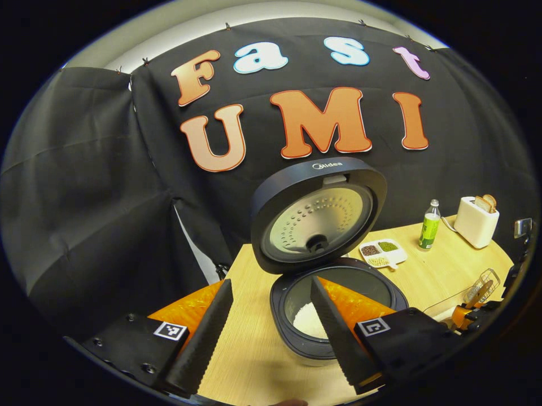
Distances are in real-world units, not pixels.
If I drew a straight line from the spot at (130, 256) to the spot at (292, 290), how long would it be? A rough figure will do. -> 687 mm
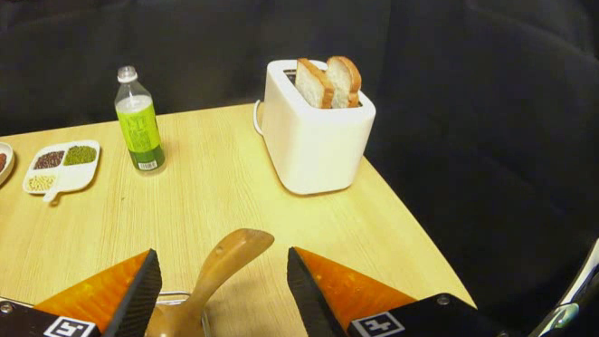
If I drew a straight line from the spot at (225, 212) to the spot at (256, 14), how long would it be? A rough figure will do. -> 477 mm
